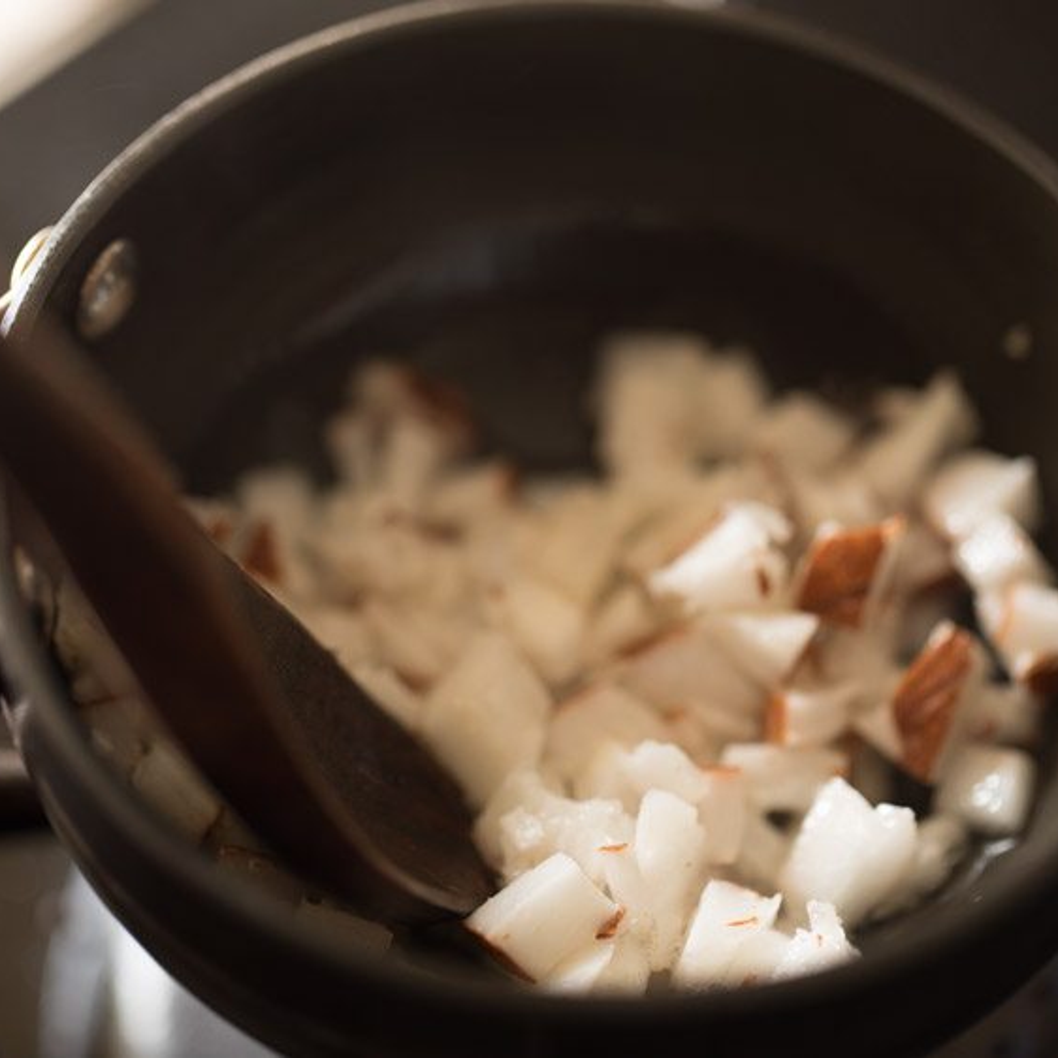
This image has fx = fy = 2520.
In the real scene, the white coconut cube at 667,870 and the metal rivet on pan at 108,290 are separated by 9.6 centimetres, point to point.
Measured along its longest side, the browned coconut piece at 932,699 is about 1.9 centimetres.
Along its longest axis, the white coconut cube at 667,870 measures 2.0 centimetres.
